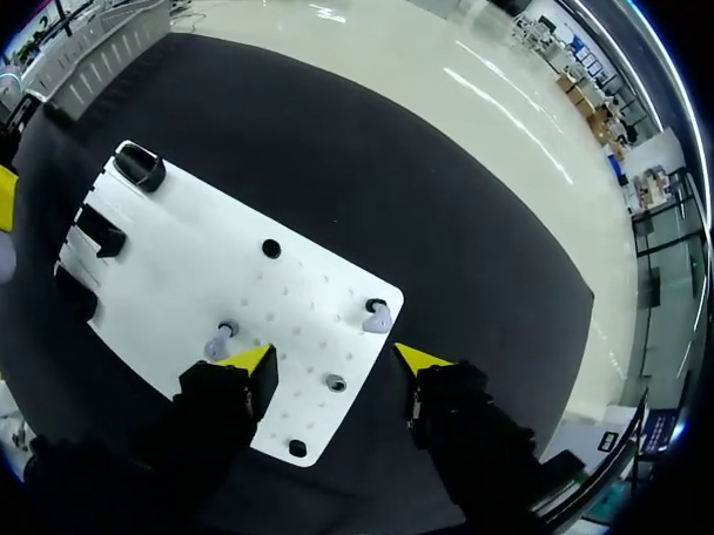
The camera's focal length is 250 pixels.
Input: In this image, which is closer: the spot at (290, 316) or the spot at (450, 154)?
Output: spot at (290, 316)
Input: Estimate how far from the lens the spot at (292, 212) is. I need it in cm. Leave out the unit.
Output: 17.6
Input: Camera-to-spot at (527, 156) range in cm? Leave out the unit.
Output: 28.7
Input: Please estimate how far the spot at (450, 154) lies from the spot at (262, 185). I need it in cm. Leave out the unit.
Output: 18.9
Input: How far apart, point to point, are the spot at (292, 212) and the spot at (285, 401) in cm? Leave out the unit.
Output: 13.6
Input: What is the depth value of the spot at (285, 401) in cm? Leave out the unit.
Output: 14.9
